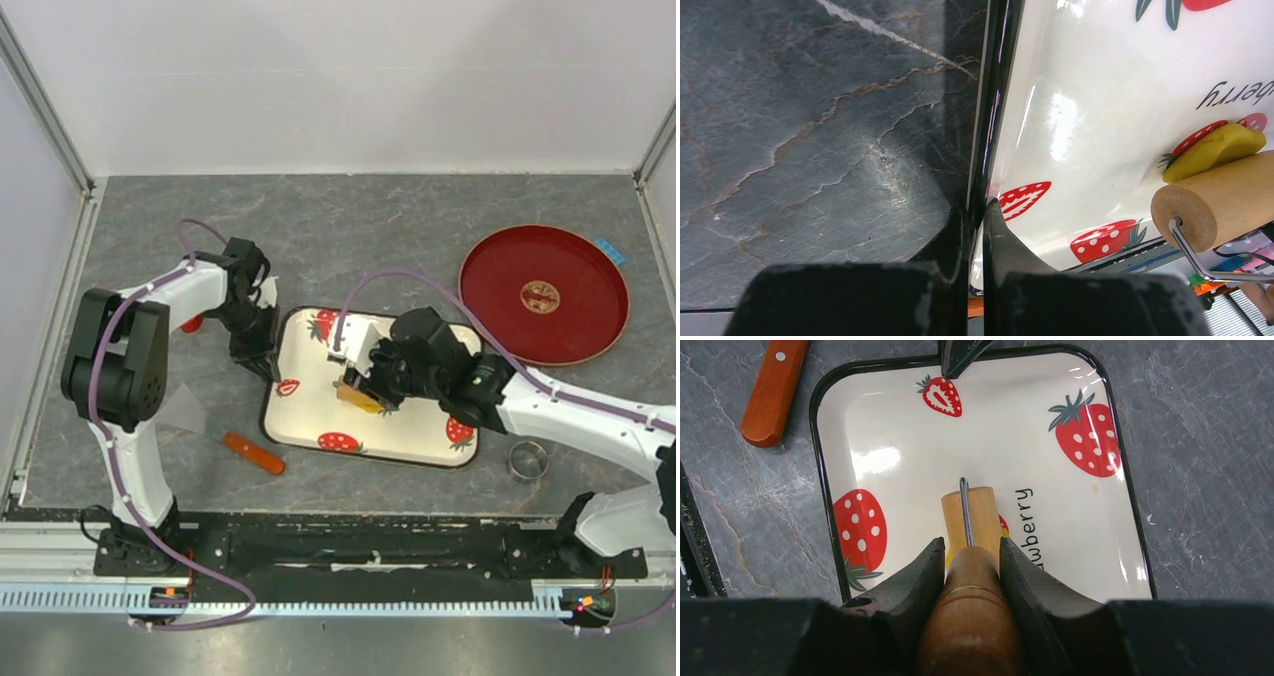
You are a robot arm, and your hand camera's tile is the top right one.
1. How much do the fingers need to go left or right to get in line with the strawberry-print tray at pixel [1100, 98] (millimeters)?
Right: 50mm.
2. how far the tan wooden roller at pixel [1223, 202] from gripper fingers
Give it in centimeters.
12.8cm.
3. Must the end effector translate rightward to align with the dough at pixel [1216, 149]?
Yep.
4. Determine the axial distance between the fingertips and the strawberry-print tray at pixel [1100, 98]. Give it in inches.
0.8in.
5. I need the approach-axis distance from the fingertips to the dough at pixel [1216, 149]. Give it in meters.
0.039m.
